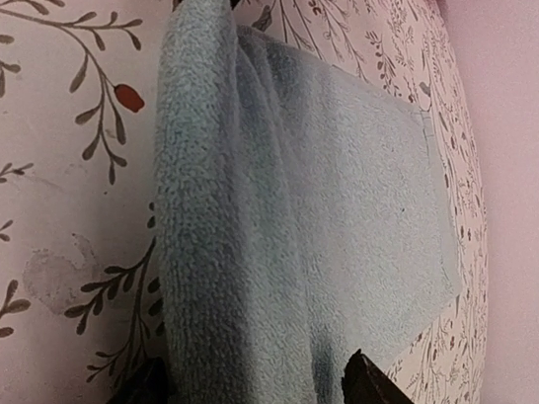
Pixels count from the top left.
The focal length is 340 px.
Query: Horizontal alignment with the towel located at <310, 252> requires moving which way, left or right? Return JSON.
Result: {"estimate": "right"}
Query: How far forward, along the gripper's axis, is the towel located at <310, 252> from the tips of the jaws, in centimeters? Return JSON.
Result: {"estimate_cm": 4.8}
